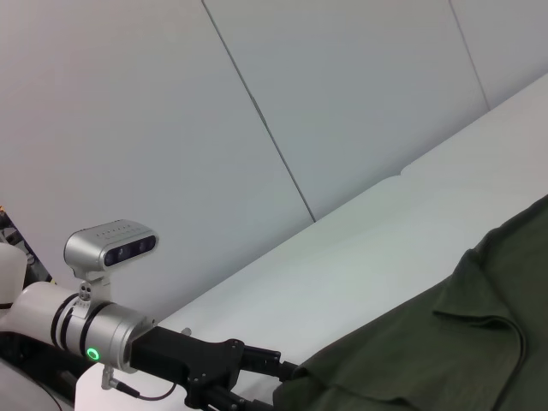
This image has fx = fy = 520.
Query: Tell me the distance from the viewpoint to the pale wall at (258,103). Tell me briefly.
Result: Estimated at 82.0 cm.
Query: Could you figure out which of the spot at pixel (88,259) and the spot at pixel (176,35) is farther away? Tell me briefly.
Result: the spot at pixel (176,35)
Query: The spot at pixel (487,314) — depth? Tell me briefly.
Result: It's 44.2 cm away.
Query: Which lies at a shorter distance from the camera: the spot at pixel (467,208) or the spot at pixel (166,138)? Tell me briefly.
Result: The spot at pixel (467,208).
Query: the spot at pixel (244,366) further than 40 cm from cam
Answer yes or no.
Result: Yes
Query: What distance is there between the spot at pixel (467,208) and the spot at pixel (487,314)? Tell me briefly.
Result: The distance is about 23.5 cm.
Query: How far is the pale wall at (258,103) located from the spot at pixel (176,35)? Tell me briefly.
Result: About 15.6 cm, straight-line.
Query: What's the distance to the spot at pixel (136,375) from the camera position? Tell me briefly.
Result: It's roughly 67.8 cm from the lens.
